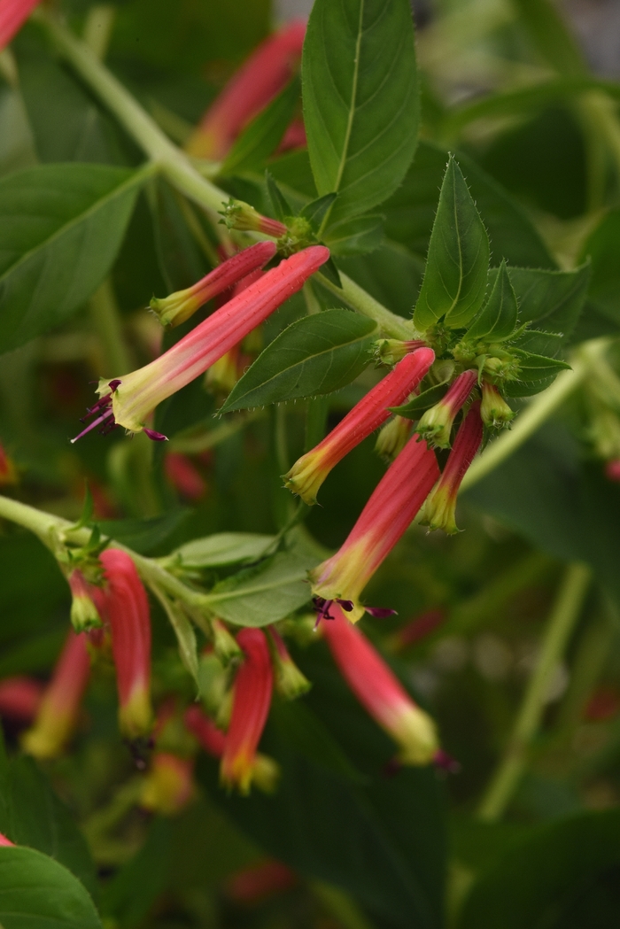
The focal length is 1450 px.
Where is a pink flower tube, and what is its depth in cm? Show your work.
Position in the image: (200, 347)
Opposite edges: (72, 440), (328, 249)
Size in pixels = √((328 - 72)² + (440 - 249)²) = 319 px
Physical size ≈ 2.9 cm
Distance from the camera = focal length × physical size / size in pixels = 1450 × 2.9 / 319 = 13.2 cm
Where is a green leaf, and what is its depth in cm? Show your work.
Position in the image: (454, 258)
Opposite edges: (447, 324), (454, 161)
Size in pixels = √((454 - 447)² + (324 - 161)²) = 163 px
Physical size ≈ 1.5 cm
Distance from the camera = focal length × physical size / size in pixels = 1450 × 1.5 / 163 = 13.3 cm
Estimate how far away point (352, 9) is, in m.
0.144
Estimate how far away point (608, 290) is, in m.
0.197
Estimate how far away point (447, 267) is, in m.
0.130
